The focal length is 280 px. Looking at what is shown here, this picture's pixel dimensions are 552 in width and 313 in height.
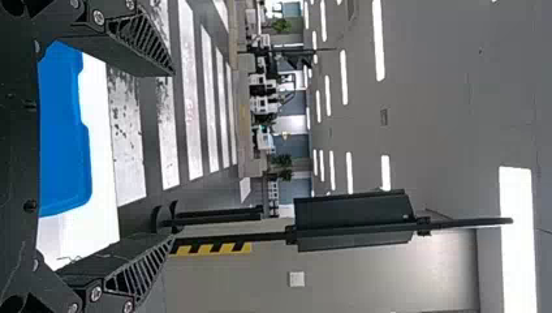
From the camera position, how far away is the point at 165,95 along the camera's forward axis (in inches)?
108.57

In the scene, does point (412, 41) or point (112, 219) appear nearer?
point (112, 219)

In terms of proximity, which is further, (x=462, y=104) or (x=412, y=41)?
(x=412, y=41)

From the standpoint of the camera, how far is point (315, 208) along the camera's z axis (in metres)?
1.727

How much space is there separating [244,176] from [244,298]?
492.1 centimetres

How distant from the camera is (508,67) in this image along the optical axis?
1935mm

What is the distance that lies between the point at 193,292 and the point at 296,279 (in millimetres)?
895

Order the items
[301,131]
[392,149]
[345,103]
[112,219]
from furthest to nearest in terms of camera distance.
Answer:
[301,131]
[345,103]
[392,149]
[112,219]

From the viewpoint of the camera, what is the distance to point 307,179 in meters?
12.776

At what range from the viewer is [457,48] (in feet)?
8.118

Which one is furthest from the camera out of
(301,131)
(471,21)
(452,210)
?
(301,131)

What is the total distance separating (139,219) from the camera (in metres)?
2.132

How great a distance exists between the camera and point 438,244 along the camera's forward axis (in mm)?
2361

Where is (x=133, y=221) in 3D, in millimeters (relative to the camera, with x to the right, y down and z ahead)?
(-1044, 480, 2049)

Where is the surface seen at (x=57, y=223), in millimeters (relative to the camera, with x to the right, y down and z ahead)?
(-351, 110, 449)

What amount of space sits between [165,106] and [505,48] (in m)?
2.807

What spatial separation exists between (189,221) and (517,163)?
2511 mm

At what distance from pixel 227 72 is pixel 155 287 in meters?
4.756

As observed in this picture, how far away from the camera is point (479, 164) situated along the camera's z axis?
227.7 cm

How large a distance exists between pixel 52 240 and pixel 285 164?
12.440 m

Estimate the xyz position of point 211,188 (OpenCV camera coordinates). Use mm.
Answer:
(-972, 496, 4236)

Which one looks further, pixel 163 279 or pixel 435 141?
pixel 435 141

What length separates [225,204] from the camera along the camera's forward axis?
17.092 ft
